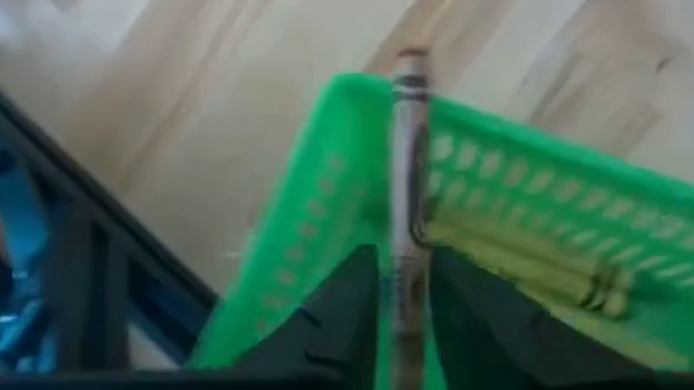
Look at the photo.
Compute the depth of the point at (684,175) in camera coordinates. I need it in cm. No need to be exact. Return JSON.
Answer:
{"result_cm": 16}
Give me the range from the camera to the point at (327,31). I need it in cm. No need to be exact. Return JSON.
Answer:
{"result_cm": 18}
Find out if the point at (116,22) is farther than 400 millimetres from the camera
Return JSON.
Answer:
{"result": false}
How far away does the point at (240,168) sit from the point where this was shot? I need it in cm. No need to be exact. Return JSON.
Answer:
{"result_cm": 19}
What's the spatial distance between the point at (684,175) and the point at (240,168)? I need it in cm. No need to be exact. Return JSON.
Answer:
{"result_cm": 16}
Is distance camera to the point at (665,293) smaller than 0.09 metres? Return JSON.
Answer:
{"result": false}
